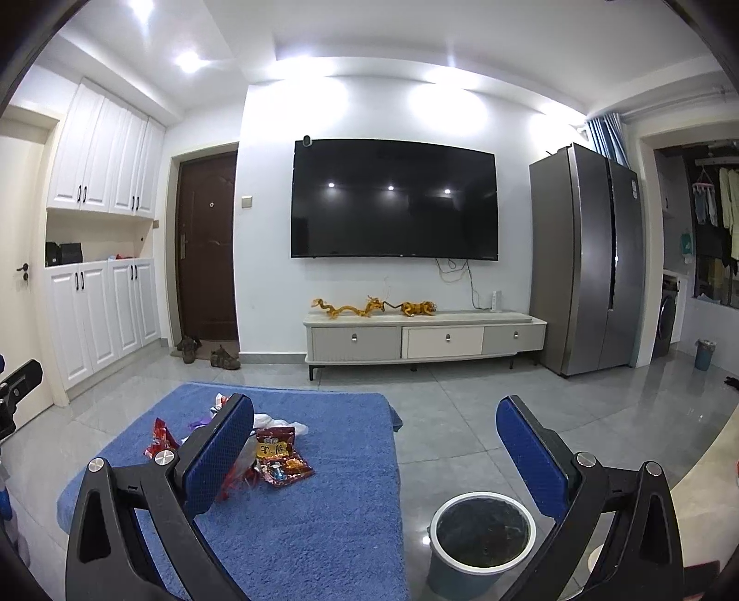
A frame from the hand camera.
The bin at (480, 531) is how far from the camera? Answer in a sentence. The camera is 0.51 meters from the bin at (480, 531).
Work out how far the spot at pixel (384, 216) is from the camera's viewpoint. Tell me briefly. Somewhere near 1.87 meters.
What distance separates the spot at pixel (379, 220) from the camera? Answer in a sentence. The camera is 1.87 meters from the spot at pixel (379, 220).
